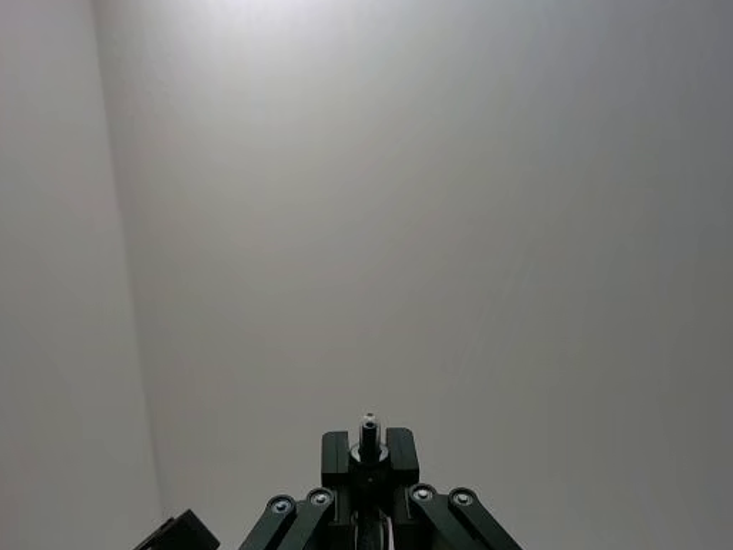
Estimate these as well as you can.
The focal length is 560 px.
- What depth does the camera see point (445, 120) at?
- Approximately 22.1 in.
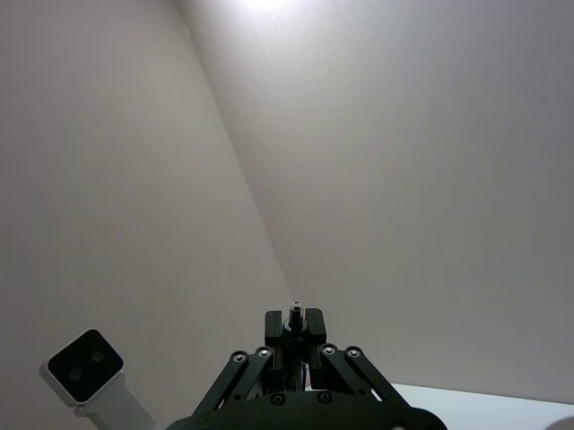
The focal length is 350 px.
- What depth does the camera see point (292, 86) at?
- Approximately 28.6 in.
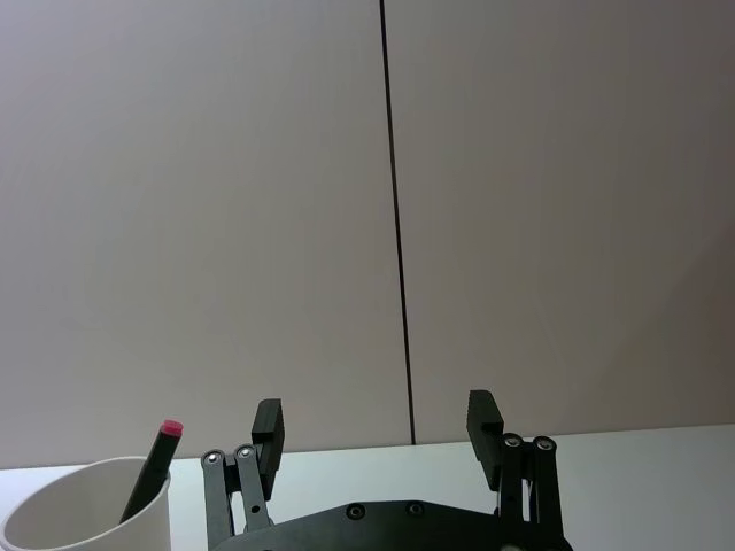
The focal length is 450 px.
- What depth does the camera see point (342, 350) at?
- Approximately 19.4 in.
